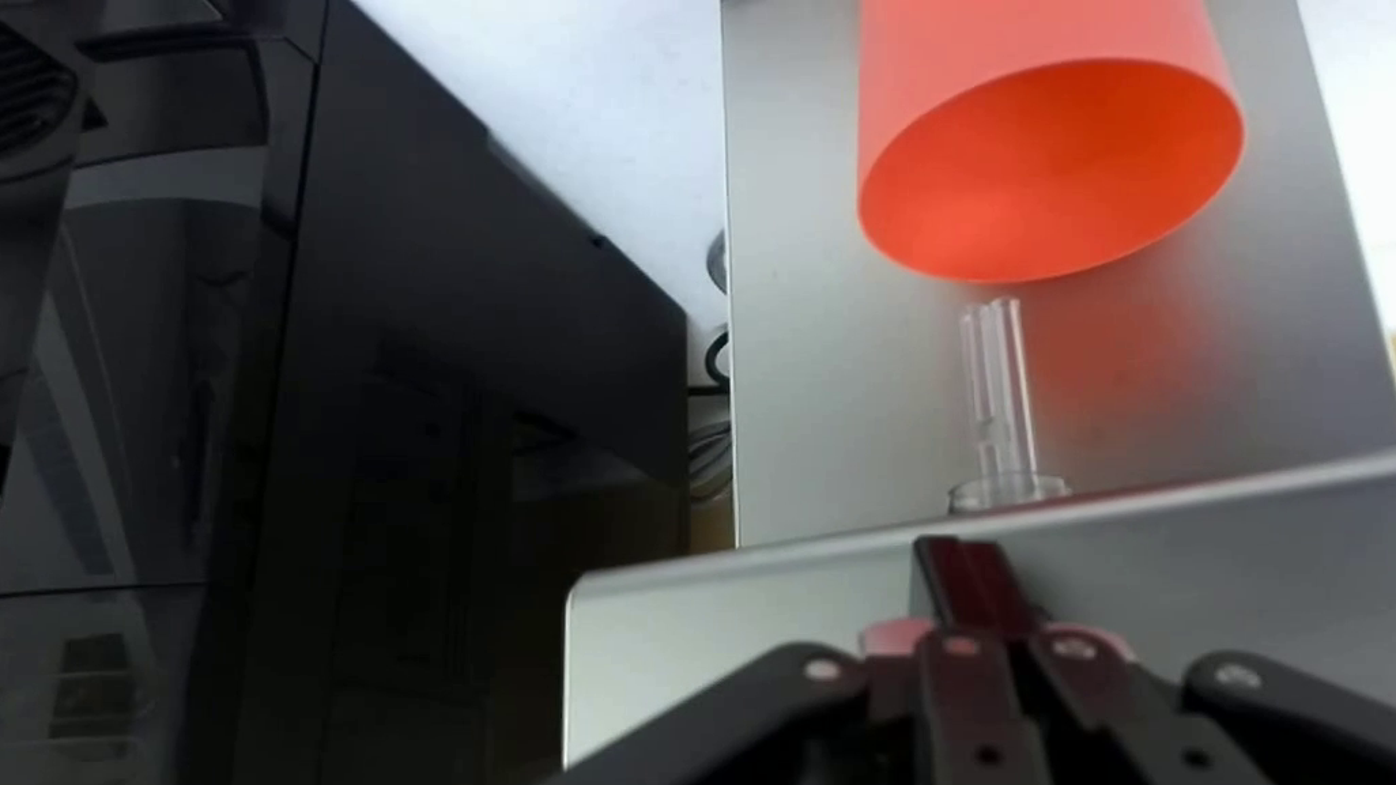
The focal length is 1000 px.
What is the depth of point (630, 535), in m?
0.53
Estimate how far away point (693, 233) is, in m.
0.54
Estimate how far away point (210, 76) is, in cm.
34.9
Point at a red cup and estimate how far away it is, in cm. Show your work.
Location: (1047, 106)
Opposite edges: (859, 140), (1242, 140)
Size in pixels = 1242 − 859 = 383 px
True size ≈ 8.4 cm
Distance from the camera = focal length × true size ÷ size in pixels = 1000 × 8.4 ÷ 383 = 21.9 cm
